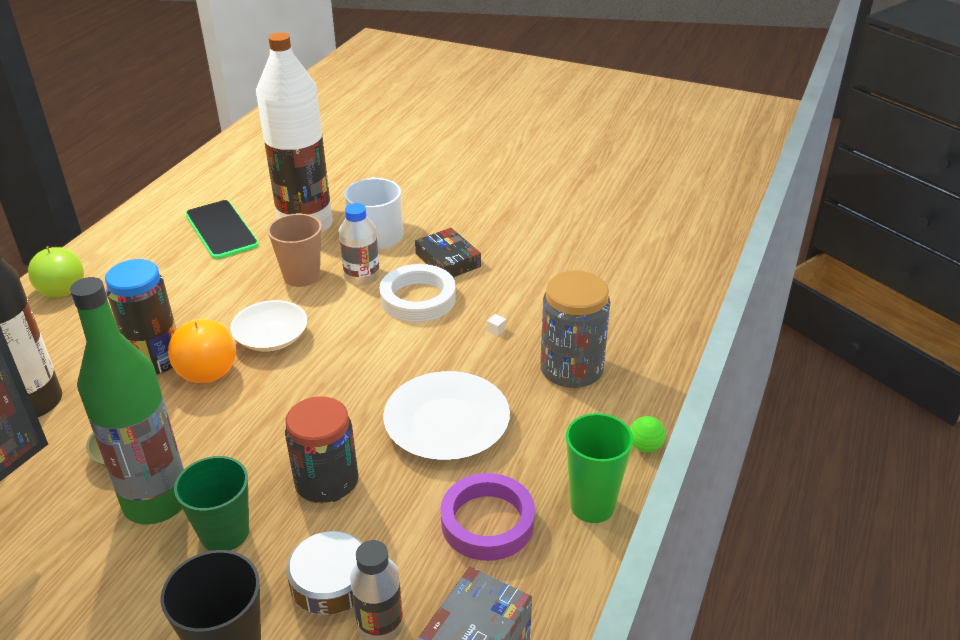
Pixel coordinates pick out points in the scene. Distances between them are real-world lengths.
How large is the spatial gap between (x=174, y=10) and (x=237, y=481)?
12.094 ft

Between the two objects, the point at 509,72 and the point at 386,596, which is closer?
the point at 386,596

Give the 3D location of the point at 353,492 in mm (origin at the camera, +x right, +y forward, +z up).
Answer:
(-145, 1094, -198)

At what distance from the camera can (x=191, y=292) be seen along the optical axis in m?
1.397

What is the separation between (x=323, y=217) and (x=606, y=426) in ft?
2.196

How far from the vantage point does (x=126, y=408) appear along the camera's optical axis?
37.59 inches

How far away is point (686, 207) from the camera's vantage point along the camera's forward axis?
1573 mm

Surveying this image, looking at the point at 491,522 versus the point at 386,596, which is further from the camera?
the point at 491,522

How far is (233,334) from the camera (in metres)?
1.279

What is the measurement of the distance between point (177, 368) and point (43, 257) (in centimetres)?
31.7

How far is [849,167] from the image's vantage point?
2.262m

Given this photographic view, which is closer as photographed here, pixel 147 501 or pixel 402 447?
pixel 147 501

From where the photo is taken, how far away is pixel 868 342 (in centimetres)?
223.3

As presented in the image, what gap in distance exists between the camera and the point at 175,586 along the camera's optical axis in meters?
0.888

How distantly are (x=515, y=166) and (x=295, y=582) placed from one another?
936 mm

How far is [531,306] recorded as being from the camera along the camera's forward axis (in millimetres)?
1366

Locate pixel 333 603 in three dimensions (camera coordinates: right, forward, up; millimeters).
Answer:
(-146, 951, -283)
